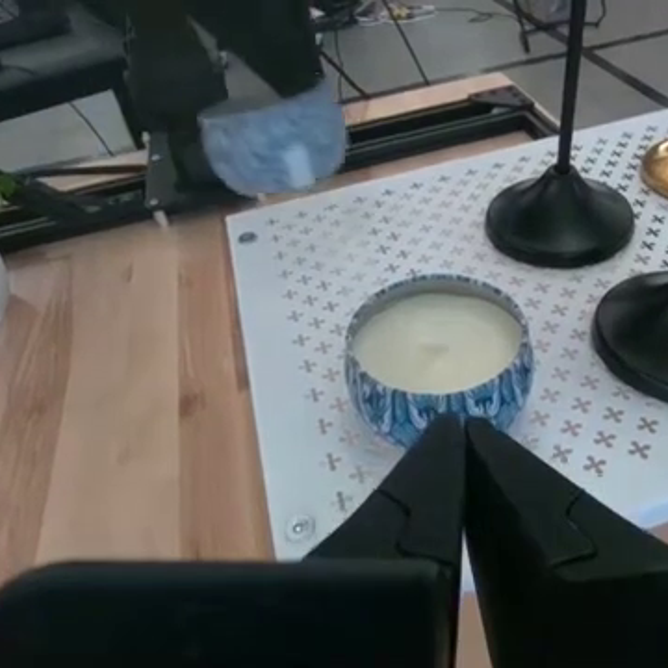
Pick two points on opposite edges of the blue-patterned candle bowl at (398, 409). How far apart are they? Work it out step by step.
True size ≈ 5.7 cm
Edge pixels: (346, 374), (529, 340)
Apparent size = √((529 − 346)² + (374 − 340)²) = 186 px
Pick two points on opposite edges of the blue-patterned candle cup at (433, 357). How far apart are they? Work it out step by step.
True size ≈ 5.7 cm
Edge pixels: (346, 374), (529, 340)
Apparent size = √((529 − 346)² + (374 − 340)²) = 186 px
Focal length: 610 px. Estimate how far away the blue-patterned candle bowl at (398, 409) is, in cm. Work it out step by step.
Distance from the camera = focal length × true size ÷ apparent size = 610 × 5.7 ÷ 186 = 18.7 cm
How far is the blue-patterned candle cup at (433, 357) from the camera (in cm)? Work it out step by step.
Distance from the camera = focal length × true size ÷ apparent size = 610 × 5.7 ÷ 186 = 18.7 cm
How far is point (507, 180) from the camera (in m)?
0.323
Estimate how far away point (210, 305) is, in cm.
51.9
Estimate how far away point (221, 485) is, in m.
0.386
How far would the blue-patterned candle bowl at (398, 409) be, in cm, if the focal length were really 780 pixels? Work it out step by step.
Distance from the camera = focal length × true size ÷ apparent size = 780 × 5.7 ÷ 186 = 23.9 cm
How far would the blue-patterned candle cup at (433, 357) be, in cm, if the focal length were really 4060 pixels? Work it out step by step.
Distance from the camera = focal length × true size ÷ apparent size = 4060 × 5.7 ÷ 186 = 124.4 cm
